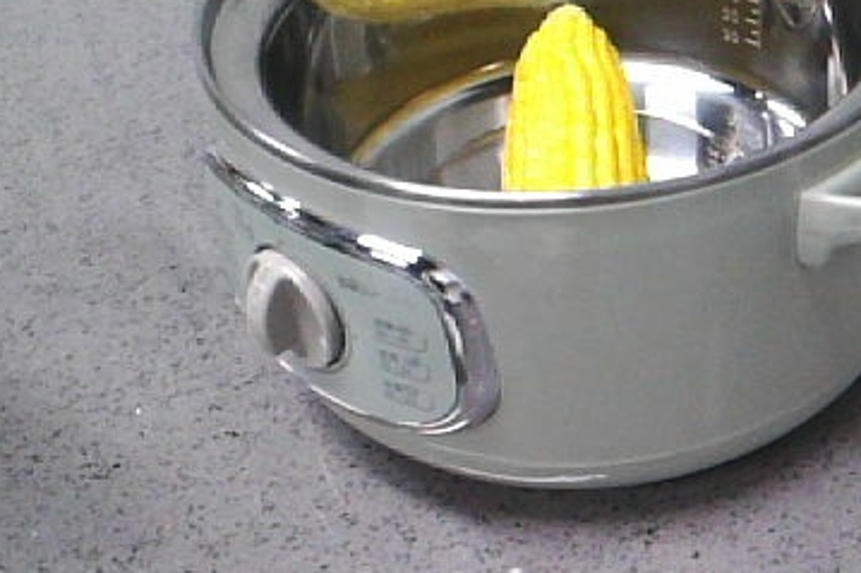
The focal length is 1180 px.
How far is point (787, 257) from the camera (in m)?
0.334
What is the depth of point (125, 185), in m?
0.559
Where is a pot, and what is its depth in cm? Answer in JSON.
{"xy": [607, 336], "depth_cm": 33.4}
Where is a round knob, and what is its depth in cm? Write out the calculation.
Position in the image: (293, 320)
Opposite edges: (247, 273), (335, 361)
Size in the image = sqrt((335 - 247)**2 + (361 - 273)**2) = 124 px
True size ~ 3.8 cm
Depth = focal length * true size / size in the image = 1180 * 3.8 / 124 = 36.2 cm
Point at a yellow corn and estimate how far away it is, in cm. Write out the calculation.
Position in the image: (569, 137)
Opposite edges: (512, 100), (629, 94)
Size in the image = sqrt((629 - 512)**2 + (100 - 94)**2) = 117 px
True size ~ 4.3 cm
Depth = focal length * true size / size in the image = 1180 * 4.3 / 117 = 43.4 cm
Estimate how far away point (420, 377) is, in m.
0.344
